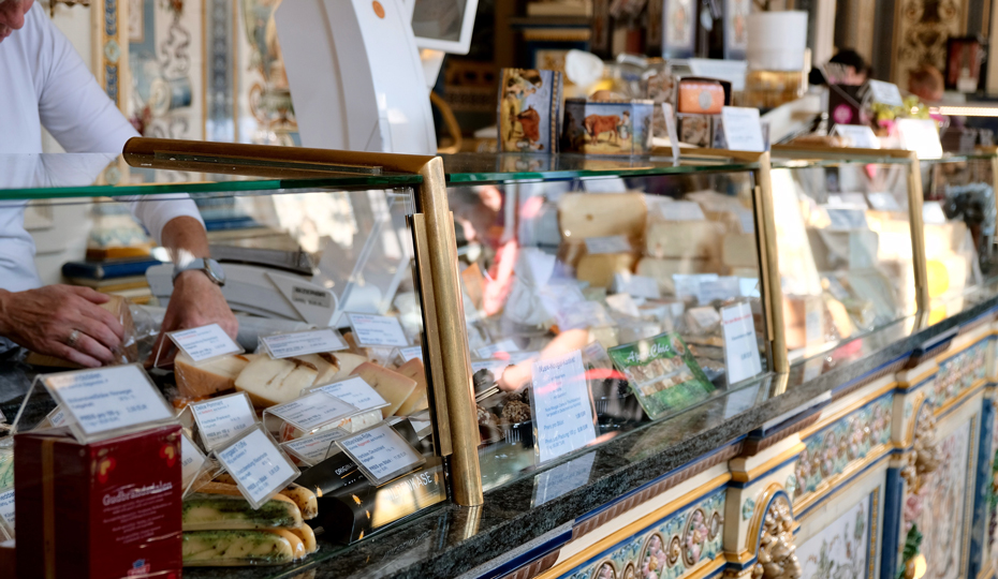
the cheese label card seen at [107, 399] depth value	1.10 m
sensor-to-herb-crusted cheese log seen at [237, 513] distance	1.23 m
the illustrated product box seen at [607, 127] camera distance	2.14 m
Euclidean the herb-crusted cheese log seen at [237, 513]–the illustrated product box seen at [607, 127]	1.09 m
